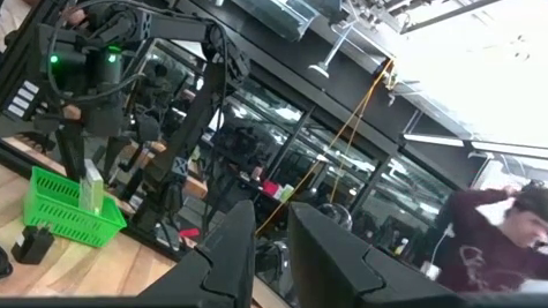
distance from camera to the spot at 344,44? No need to be exact. Say it as you would aloud.
fourteen feet
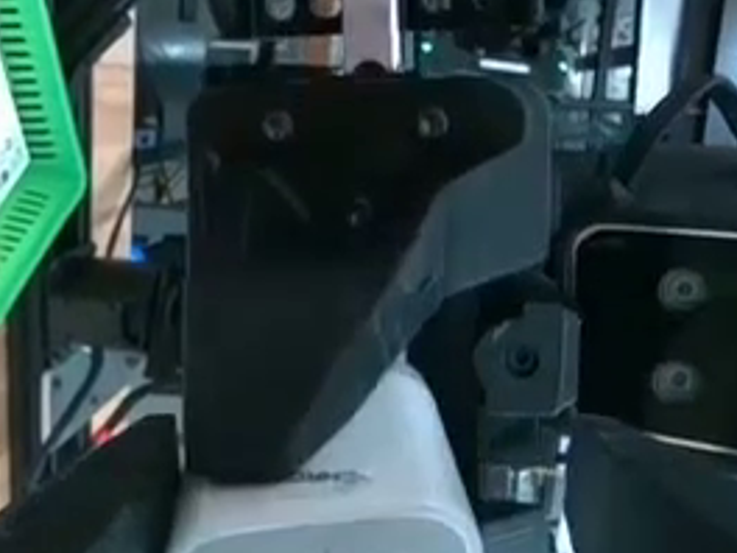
distance from camera to the spot at 110,210? No need to be exact. Say it as you would aloud.
two feet
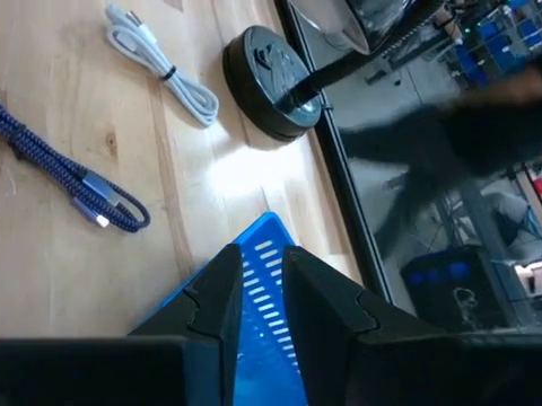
distance from camera to the spot at 208,183? No need to be exact. Say it as you would aloud.
one foot
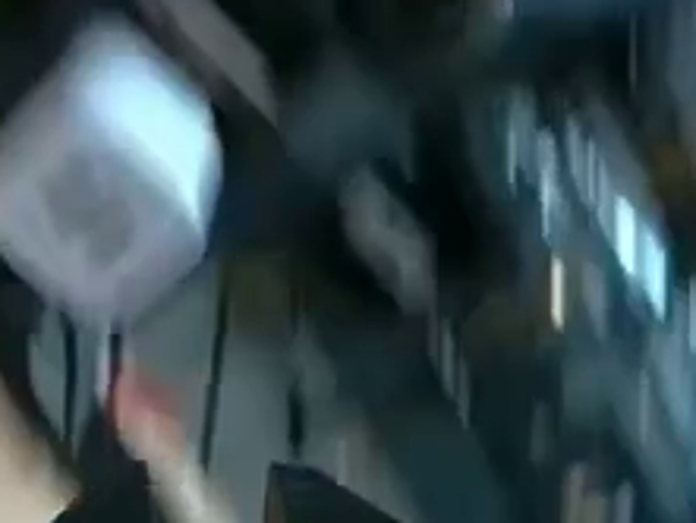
distance from camera to the spot at 70,477? No need to be exact. Say it as you would aloud.
two feet
